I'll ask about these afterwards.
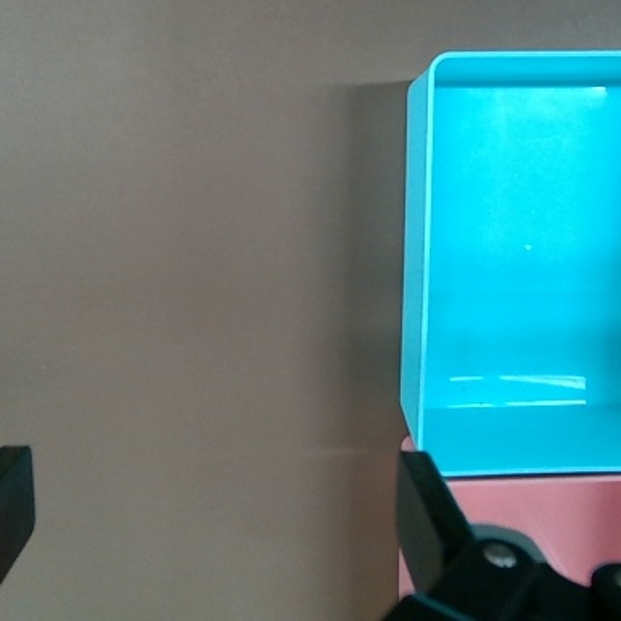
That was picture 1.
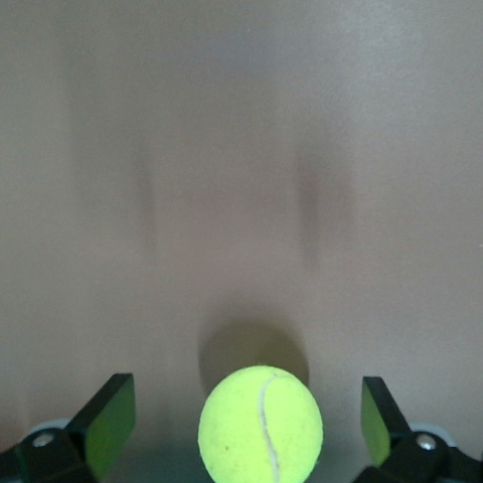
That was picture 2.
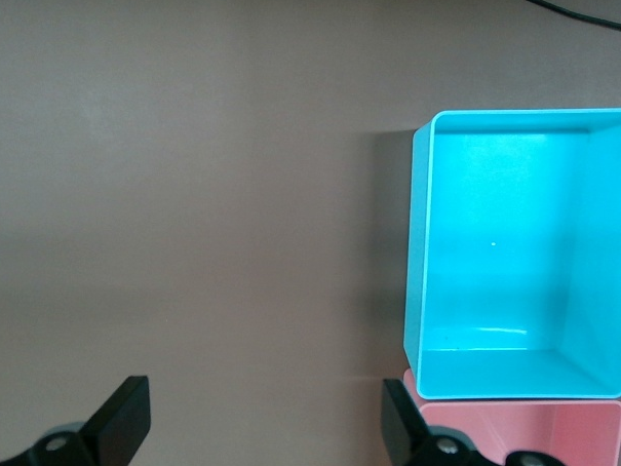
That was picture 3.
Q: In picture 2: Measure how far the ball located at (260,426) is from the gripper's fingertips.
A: 2.9 cm
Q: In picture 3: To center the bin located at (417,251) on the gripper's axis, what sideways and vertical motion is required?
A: 15.7 cm to the right and 1.4 cm up
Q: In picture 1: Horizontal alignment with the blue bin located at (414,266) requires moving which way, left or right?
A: right
